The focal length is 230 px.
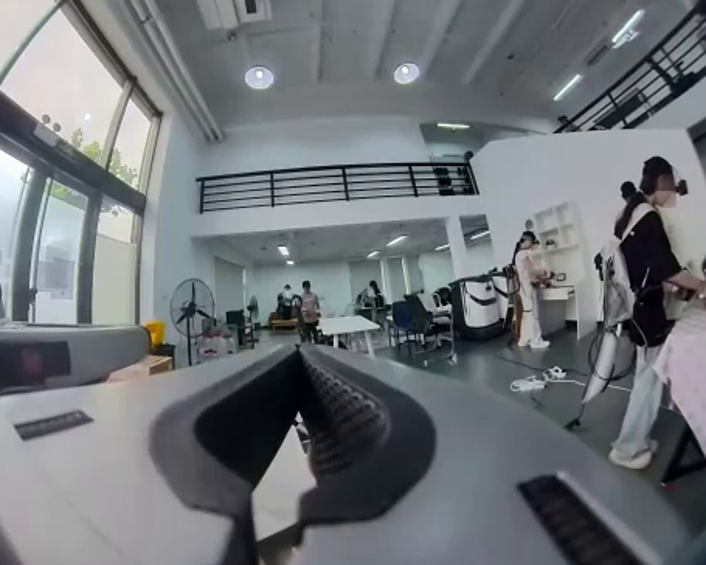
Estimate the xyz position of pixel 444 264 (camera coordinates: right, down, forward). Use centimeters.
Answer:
(279.5, -47.8, 713.7)

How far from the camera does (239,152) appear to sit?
3.823 meters

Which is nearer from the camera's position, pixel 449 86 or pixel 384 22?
pixel 384 22

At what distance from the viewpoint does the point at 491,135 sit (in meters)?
5.355

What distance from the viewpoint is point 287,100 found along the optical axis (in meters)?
3.946

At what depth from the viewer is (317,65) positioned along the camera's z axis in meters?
3.522

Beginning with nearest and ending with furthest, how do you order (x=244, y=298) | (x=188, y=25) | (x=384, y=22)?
(x=188, y=25) < (x=384, y=22) < (x=244, y=298)

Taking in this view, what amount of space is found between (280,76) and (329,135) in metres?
1.813

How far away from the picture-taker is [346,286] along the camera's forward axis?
6835 millimetres

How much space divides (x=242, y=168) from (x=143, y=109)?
7.043 ft

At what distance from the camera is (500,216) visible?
403.0 centimetres

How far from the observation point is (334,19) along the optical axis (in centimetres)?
257.3

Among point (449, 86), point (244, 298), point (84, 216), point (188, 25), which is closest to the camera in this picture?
point (84, 216)

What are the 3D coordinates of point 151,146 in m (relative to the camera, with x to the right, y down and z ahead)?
(-3.147, -2.048, 2.384)

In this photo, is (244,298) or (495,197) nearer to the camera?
(495,197)

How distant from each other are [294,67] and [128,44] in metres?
3.286

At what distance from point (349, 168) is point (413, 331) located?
3.116 metres

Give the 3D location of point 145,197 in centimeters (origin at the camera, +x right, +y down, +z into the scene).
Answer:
(-302.2, -112.7, 240.6)

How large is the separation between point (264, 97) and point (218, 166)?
1994mm

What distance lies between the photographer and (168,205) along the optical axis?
2.710 metres

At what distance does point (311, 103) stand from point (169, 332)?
5.223 metres

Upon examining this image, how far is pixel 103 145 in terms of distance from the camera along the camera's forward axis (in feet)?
4.976
